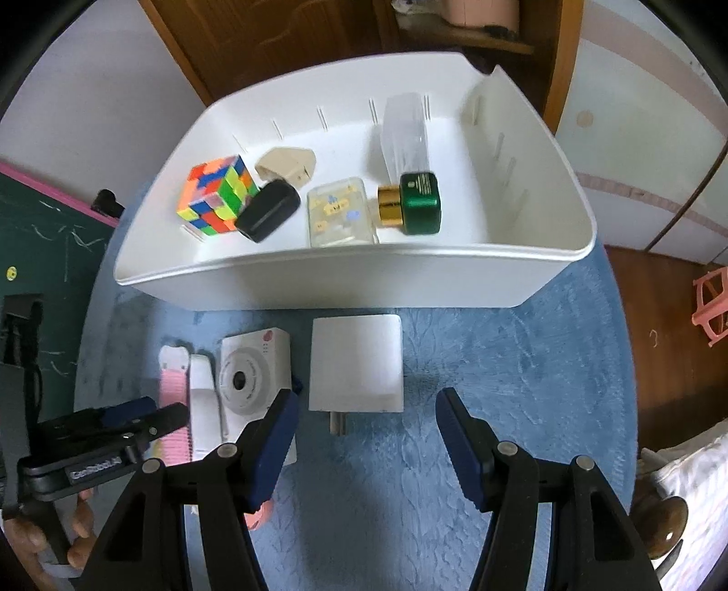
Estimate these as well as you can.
Q: To grasp the white square block @ (357, 374), what opening width is needed? [millimetres] Write numbers in words.
A: Fifty millimetres.
Q: What's the z-distance of the white bin from the camera? [millimetres] Write numbers in words.
A: One hundred seventy-three millimetres.
Q: Find the depth of the white square block @ (357, 374). [millimetres] Write numbers in words.
A: One hundred forty-six millimetres.
Q: Measure the colour cube @ (218, 189) to the white square block @ (357, 374), straight line. [millimetres] Write numbers in words.
A: One hundred seventy-eight millimetres.
Q: From the camera, how far is the colour cube? [millimetres] Write numbers in words.
A: One hundred eighty-two millimetres.
